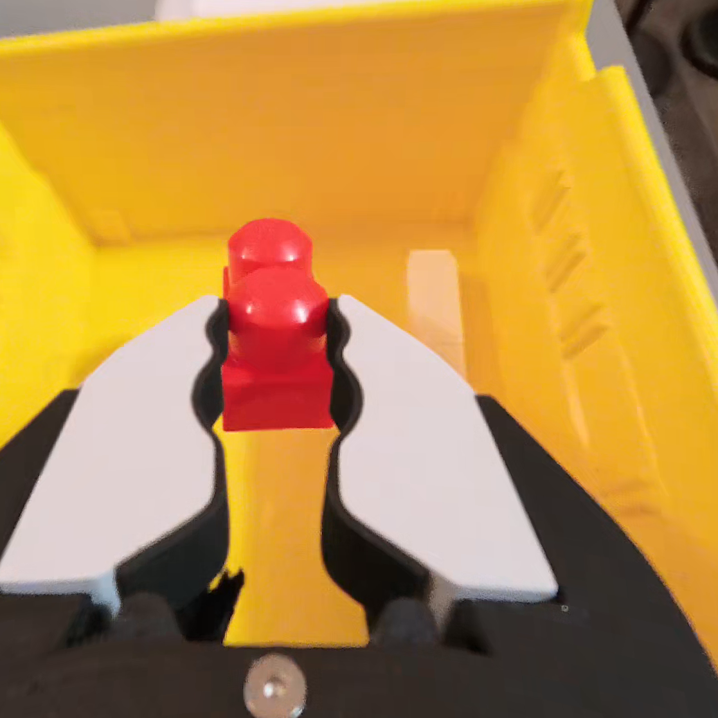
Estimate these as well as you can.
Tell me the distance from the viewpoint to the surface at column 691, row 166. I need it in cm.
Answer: 116.7
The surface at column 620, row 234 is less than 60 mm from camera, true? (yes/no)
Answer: no
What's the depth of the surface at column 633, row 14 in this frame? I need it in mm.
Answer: 1112
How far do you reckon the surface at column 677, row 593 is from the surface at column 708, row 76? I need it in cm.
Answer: 148.4
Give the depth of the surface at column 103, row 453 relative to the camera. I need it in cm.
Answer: 7.7
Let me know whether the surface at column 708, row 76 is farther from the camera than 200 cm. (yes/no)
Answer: no
